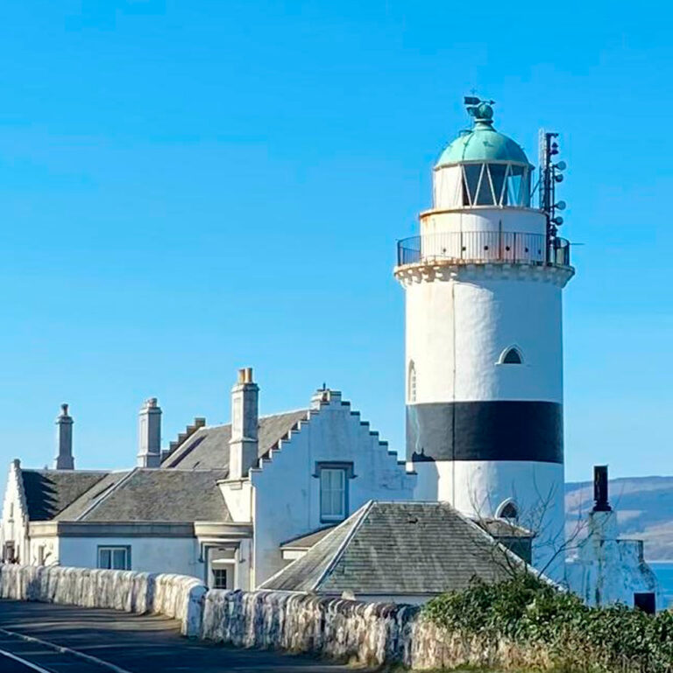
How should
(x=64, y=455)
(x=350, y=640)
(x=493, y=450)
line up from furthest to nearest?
(x=64, y=455) > (x=493, y=450) > (x=350, y=640)

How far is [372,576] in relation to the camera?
139 feet

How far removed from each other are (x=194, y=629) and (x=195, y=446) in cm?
3245

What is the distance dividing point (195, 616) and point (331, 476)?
77.0 ft

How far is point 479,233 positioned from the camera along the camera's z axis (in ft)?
162

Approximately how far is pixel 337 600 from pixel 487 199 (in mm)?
27775

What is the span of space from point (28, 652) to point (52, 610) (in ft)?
29.0

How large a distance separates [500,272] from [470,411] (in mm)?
4192

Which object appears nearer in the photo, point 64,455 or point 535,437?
point 535,437

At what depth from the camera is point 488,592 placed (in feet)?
69.9

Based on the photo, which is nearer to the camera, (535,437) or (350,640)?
(350,640)

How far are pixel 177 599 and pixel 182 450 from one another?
3031cm

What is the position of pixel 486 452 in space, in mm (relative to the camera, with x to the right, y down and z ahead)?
(4271, 3287, 47688)

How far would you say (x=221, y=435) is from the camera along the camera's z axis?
5775 centimetres

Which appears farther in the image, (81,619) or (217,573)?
(217,573)

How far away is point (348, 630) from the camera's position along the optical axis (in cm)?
2270

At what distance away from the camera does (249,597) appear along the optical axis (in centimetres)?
2541

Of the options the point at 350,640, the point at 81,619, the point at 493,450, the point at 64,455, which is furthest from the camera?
the point at 64,455

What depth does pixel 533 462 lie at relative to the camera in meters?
48.0

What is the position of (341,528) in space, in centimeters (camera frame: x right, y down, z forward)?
(13, 517, 4519)

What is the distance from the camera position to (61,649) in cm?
2472

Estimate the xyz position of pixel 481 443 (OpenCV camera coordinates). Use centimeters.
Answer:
(413, 305, 4781)

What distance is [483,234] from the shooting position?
49469 millimetres
